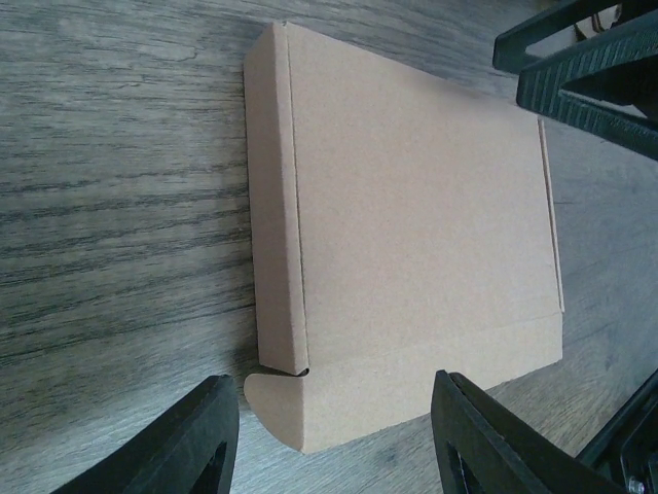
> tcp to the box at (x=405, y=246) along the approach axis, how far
8.7 centimetres
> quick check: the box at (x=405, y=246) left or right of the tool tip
Right
